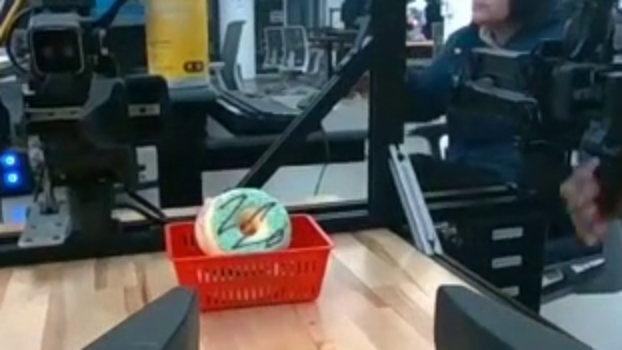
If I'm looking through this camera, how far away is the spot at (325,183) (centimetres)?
110 cm
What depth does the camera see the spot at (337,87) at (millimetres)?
786 mm
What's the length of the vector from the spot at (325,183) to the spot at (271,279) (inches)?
21 in
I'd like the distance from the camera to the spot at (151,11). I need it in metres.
1.10 m
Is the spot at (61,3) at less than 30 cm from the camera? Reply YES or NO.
NO
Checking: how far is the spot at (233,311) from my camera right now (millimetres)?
587 mm
